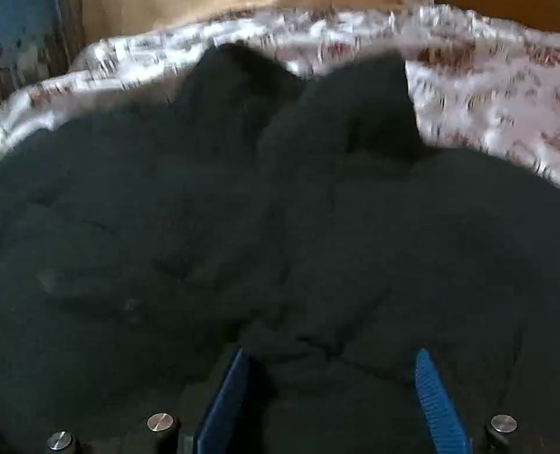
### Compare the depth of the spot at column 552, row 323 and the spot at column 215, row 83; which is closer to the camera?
spot at column 552, row 323

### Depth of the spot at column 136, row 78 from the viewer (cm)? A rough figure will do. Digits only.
47

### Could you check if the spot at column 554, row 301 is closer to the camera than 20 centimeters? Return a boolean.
true

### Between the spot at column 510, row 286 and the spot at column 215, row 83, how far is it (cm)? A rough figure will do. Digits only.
27

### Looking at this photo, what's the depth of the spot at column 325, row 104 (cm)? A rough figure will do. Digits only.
25

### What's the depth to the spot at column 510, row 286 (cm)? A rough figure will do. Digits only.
14

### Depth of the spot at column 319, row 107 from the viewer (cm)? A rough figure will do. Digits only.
26

